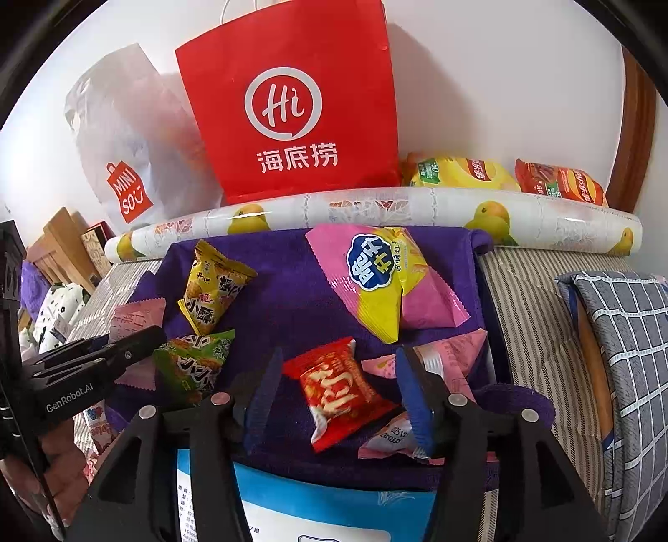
**Tell which is farther away: the point at [205, 107] or the point at [324, 415].**
point at [205, 107]

**How far is the point at [546, 333] to the point at [366, 82]? (Unit: centimeters)**
28.2

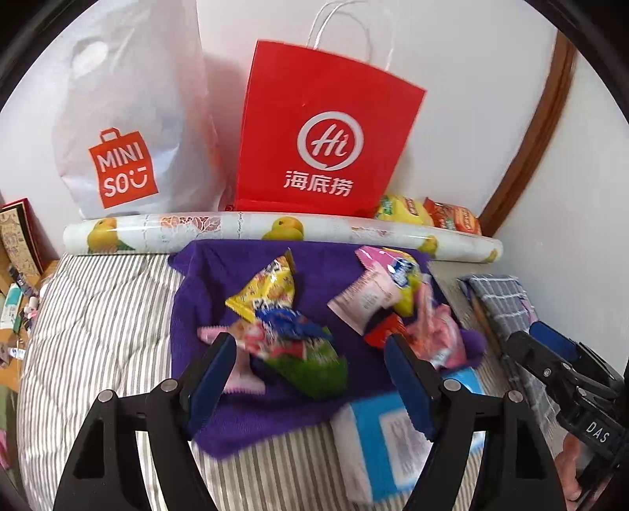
**Tell which is farther away: the point at [353, 202] or the point at [241, 445].**
point at [353, 202]

**How far is the point at [219, 309] to the point at [121, 221]? (Unit: centimeters)**
17.8

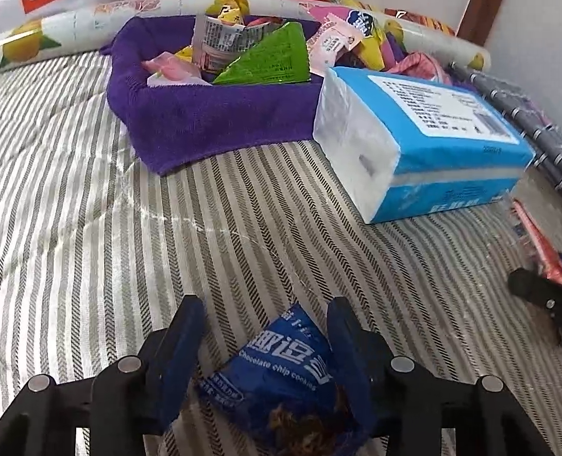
**Tell which is farther away: the point at [245, 248] or the point at [77, 86].**
point at [77, 86]

**How far is the point at [288, 220] to the point at [355, 242]? (Unit: centimeters)**
3.8

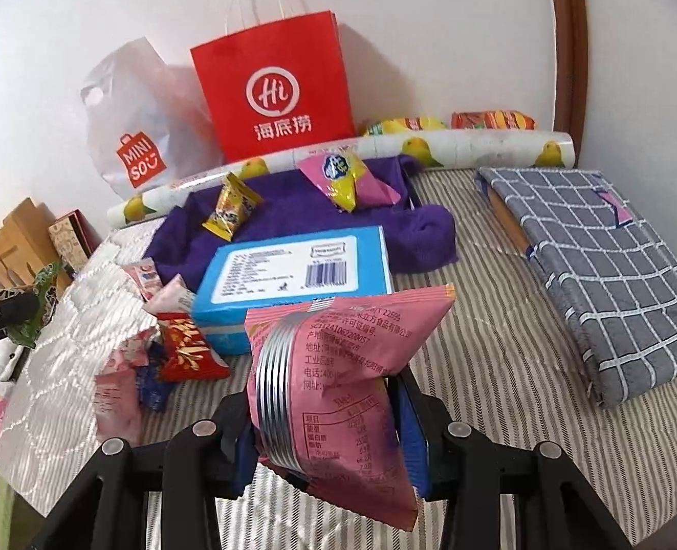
**Tell which is farther away: the point at [345, 427] or the point at [105, 93].**
point at [105, 93]

**How far is the point at [523, 381] to the point at [345, 427]? (Unit: centimeters)**
18.5

